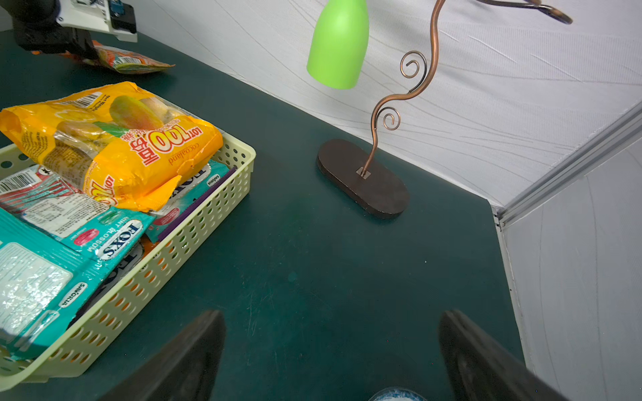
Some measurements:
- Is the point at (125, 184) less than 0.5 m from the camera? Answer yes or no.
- Yes.
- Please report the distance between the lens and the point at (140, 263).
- 0.222 m.
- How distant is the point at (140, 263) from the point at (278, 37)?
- 0.506 m.
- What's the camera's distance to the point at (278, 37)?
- 0.520 m.
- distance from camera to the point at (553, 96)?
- 0.426 m.
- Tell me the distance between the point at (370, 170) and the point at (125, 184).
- 0.409 m.
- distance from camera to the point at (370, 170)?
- 0.504 m.
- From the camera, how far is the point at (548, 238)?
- 0.487 m.
